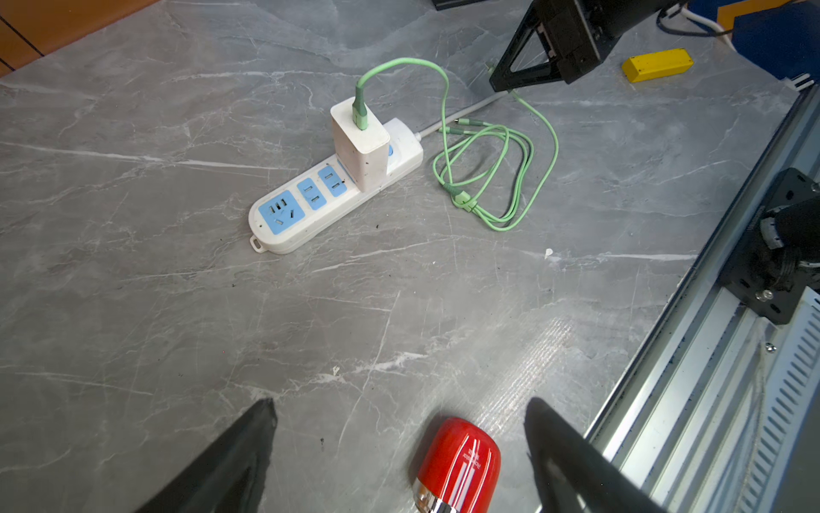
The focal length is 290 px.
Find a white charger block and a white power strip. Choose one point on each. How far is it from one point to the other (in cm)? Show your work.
White charger block: pixel (363, 150), depth ~ 23.7 cm
White power strip: pixel (314, 200), depth ~ 28.2 cm
Gap across the image ~ 6.2 cm
Depth gap = 28.2 - 23.7 = 4.5 cm
Total distance = sqrt(gap across the image**2 + depth gap**2) = sqrt(6.2**2 + 4.5**2) = 7.7 cm
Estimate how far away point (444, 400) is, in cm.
26.2
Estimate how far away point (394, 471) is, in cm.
24.3
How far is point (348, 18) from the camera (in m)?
0.40
